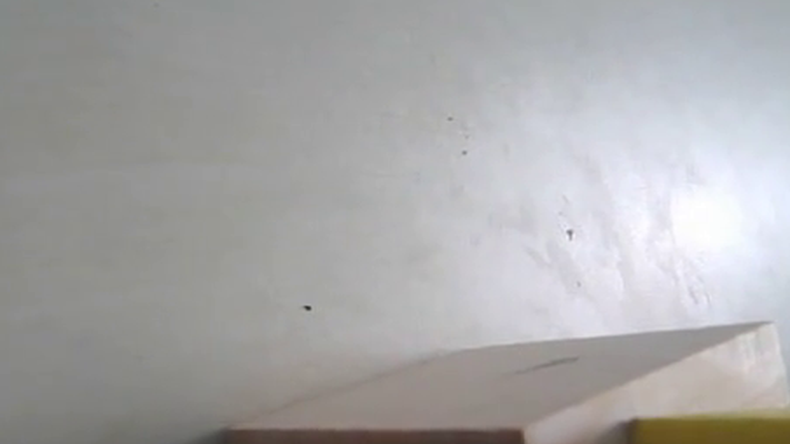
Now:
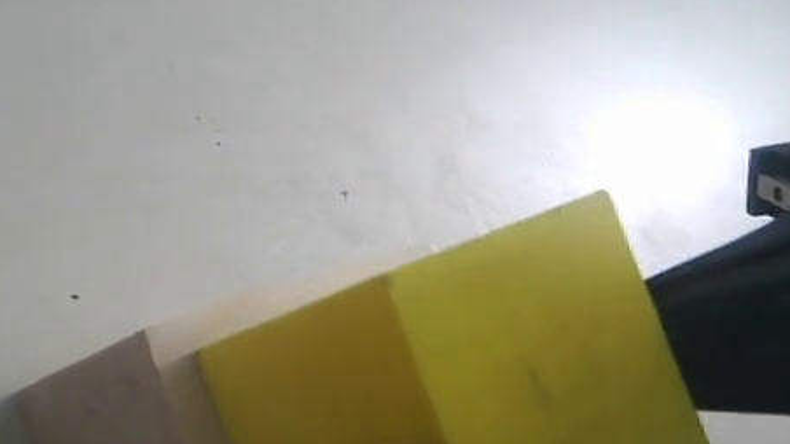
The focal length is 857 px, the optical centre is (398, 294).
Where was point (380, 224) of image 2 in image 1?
[597, 273]
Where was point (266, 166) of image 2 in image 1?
[502, 187]
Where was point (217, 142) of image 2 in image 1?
[462, 150]
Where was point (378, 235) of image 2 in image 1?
[594, 285]
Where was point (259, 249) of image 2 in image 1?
[486, 282]
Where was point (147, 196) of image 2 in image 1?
[390, 201]
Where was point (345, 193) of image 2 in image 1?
[570, 232]
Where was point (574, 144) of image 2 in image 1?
[771, 215]
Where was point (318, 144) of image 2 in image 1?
[553, 170]
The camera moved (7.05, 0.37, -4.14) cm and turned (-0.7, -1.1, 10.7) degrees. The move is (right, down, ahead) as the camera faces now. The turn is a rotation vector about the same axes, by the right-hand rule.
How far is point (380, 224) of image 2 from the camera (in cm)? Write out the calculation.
In image 1: (597, 273)
Lens distortion: small
Without the rotation = (597, 273) rotated by (0.7, 1.1, -10.7) degrees = (606, 224)
Parallax in x = 606 - 380 = 226 px
Pixels from centre = 606 - 398 = 208 px
Depth = (focal length · move right - pixels from centre · move ahead) / parallax = (857 · 7.05 - 208 · (-4.14)) / 226 = (6041.85 - (-861.12)) / 226 = 6902.97 / 226 = 30.5 cm
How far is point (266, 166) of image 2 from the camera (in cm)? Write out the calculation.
In image 1: (502, 187)
Lens distortion: small
Without the rotation = (502, 187) rotated by (0.7, 1.1, -10.7) degrees = (496, 157)
Parallax in x = 496 - 266 = 230 px
Pixels from centre = 496 - 398 = 98 px
Depth = (focal length · move right - pixels from centre · move ahead) / parallax = (857 · 7.05 - 98 · (-4.14)) / 230 = (6041.85 - (-405.72)) / 230 = 6447.57 / 230 = 28.0 cm
